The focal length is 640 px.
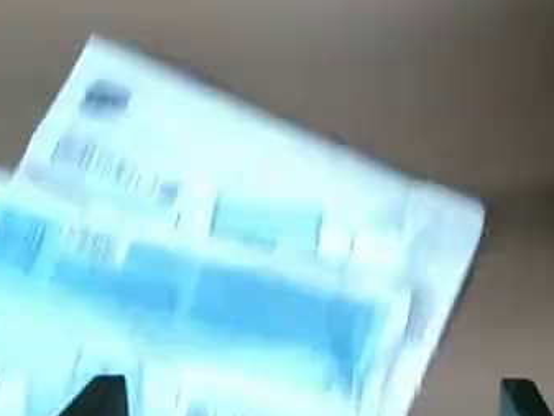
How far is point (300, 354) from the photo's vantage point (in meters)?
0.31

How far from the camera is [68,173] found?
1.134 feet

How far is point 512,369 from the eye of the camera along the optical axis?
0.33m

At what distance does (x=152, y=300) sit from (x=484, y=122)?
0.21 m

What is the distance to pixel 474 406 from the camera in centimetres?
33.0

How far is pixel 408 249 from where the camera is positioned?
0.33 metres

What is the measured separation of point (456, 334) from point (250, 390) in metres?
0.11

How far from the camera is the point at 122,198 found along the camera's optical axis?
338 millimetres

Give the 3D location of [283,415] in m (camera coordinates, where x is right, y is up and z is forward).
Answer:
(0.004, -0.099, 0.310)

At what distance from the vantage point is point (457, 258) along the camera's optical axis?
33.7cm

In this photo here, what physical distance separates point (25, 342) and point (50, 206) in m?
0.07

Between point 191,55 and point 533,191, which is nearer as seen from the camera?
point 533,191

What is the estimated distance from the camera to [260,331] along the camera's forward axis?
31.5 centimetres

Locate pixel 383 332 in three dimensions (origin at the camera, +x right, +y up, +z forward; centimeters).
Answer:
(5.4, -6.2, 31.8)

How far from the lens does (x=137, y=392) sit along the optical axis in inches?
12.35

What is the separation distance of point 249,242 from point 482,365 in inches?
5.53

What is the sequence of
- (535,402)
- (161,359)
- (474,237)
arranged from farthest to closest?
(474,237)
(161,359)
(535,402)

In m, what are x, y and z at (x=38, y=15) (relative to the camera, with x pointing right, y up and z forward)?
(-0.139, 0.114, 0.387)

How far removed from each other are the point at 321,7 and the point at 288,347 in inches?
8.05

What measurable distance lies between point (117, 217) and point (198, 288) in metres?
0.06

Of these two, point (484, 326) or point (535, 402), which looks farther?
point (484, 326)

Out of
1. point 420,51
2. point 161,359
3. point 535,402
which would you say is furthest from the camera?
point 420,51

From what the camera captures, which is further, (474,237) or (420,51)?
(420,51)
